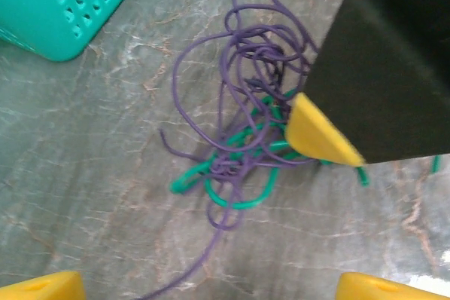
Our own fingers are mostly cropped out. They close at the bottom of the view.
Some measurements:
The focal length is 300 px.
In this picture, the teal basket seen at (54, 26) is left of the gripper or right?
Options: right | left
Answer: left
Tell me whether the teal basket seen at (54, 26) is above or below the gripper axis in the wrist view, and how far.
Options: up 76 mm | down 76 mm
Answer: up 76 mm
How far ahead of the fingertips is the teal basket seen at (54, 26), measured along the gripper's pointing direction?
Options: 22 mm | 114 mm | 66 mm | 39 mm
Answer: 114 mm
